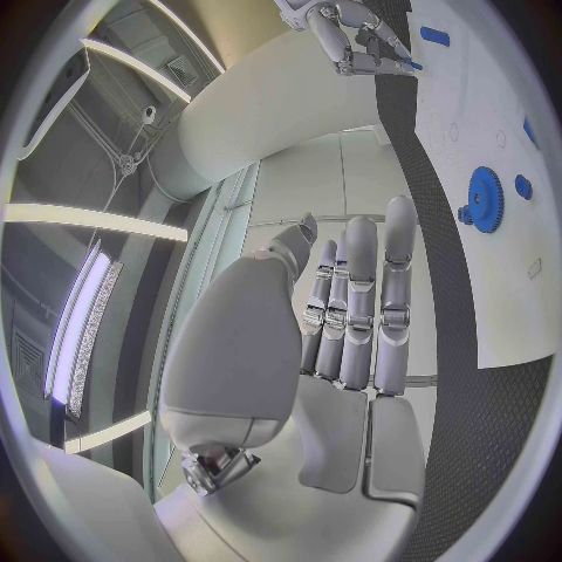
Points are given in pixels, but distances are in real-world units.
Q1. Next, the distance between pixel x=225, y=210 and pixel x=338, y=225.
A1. Somewhere around 1.640 m.

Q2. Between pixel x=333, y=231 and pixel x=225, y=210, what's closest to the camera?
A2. pixel x=333, y=231

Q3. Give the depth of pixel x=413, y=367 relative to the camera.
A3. I'd estimate 0.614 m.

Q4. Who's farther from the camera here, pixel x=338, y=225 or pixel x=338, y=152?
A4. Farther: pixel x=338, y=152

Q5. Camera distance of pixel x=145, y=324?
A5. Approximately 1.082 m.

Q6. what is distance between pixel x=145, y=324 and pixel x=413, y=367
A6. Just about 1.937 m.

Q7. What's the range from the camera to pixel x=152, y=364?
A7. Estimated at 0.941 m.

